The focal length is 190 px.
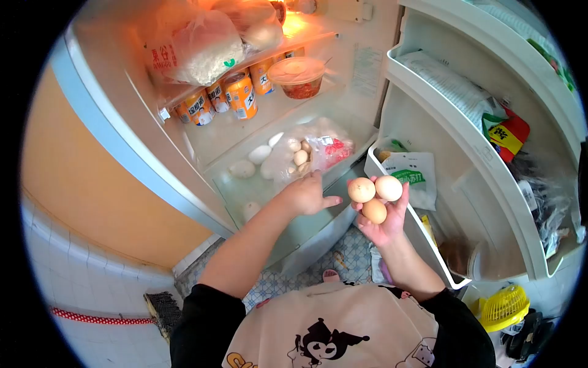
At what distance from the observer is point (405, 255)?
1.002 feet

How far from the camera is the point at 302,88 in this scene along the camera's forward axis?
431 mm

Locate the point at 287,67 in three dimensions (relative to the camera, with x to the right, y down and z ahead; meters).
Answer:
(-0.050, -0.292, 0.409)

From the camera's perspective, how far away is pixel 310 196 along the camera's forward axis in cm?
32.9

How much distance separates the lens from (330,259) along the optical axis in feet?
4.344

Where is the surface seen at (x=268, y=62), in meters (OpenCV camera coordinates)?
(-0.102, -0.320, 0.417)

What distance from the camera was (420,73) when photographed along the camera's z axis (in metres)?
0.202

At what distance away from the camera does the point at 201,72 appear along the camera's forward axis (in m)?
0.230

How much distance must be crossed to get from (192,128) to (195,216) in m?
0.306

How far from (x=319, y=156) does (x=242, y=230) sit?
10.78 inches

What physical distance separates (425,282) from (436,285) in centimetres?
3.2

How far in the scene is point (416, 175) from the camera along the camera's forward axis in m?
0.390

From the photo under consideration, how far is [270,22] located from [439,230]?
24.17 inches

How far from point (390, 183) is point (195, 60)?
379 millimetres

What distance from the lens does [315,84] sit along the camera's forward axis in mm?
445

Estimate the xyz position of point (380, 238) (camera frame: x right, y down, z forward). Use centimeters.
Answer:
(13.6, 10.2, 32.5)

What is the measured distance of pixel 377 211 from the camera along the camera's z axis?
306 mm
